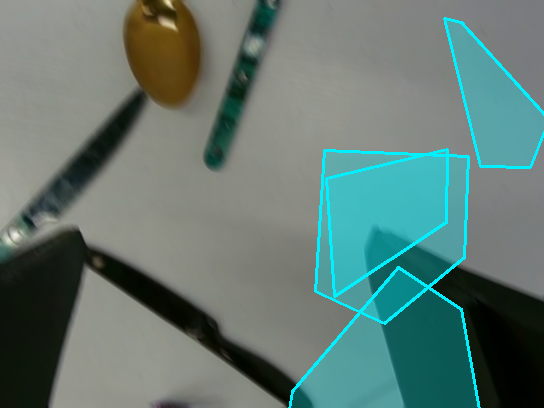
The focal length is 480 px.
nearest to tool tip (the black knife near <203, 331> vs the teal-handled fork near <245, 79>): the teal-handled fork
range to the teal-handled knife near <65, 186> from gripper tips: 7.0 in
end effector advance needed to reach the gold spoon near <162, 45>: 5.5 in
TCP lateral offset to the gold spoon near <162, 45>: left: 1.3 in
